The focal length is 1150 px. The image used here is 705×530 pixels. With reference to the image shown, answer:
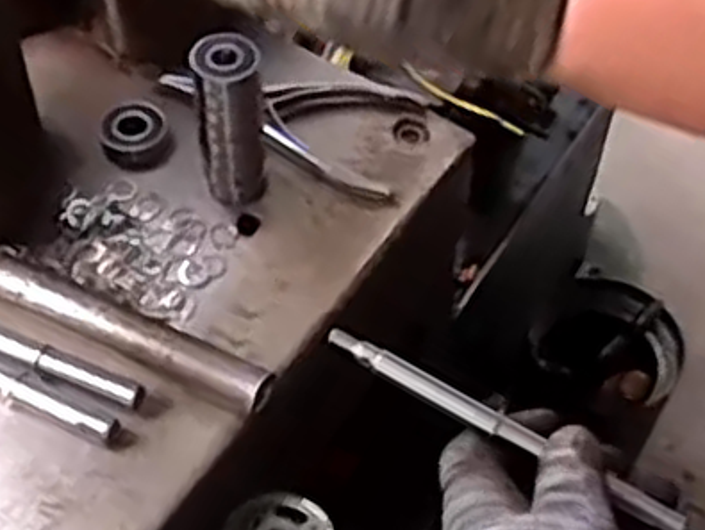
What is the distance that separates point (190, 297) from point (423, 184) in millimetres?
132

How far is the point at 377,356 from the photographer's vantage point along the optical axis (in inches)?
18.95

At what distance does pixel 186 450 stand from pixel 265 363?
53 millimetres

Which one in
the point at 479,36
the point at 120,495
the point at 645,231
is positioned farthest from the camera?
the point at 645,231

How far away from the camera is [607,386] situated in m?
0.861

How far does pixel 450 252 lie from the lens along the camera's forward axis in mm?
765

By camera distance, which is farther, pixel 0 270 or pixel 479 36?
pixel 0 270

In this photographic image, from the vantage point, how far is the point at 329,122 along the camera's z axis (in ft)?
1.975

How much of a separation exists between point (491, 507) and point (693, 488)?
59.6 cm

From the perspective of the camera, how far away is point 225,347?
519mm

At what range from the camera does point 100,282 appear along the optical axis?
539 mm

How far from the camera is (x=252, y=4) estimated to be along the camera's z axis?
0.437 m

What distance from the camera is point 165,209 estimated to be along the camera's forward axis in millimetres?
565

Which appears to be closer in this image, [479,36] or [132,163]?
[479,36]

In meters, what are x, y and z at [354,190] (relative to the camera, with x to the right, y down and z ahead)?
(0.001, -0.038, 0.579)

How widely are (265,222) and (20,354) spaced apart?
132 millimetres

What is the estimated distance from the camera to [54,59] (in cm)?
62.4

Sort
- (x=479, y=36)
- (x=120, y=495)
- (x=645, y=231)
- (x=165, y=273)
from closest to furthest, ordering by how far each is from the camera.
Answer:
(x=479, y=36), (x=120, y=495), (x=165, y=273), (x=645, y=231)

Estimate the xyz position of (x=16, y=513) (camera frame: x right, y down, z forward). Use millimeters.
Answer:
(-133, 99, 470)

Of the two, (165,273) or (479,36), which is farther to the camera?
(165,273)

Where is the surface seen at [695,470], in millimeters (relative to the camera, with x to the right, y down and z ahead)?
(293, 176, 972)

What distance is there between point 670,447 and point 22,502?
0.660 m

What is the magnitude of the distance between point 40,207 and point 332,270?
0.144 m
